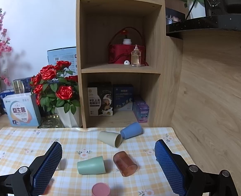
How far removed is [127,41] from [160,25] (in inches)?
10.29

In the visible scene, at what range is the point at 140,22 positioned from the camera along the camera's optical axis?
2.762 ft

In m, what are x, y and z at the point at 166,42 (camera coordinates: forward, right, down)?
(0.593, 0.243, -0.291)

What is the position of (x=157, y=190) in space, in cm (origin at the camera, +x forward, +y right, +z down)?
(37.2, 15.1, 34.0)

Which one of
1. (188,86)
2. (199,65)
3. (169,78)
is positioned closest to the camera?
(199,65)

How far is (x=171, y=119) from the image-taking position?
30.34 inches

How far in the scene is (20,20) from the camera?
26.68 inches

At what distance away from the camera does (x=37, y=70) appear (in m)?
0.88

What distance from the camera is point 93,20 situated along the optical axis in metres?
0.80

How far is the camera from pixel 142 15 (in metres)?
0.76

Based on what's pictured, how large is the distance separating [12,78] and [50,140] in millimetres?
779

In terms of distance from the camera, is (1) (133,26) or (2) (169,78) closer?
(2) (169,78)

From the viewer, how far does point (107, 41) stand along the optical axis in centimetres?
86.6

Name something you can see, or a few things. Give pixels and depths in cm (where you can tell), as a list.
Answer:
- blue cup [131, 130]: 65.9 cm
- beige cup [110, 139]: 58.3 cm
- green cup [91, 166]: 41.9 cm
- wooden wall [222, 107]
- brown see-through cup [125, 163]

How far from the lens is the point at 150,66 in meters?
0.78

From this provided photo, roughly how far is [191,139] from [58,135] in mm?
723

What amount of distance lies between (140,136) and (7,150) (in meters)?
0.78
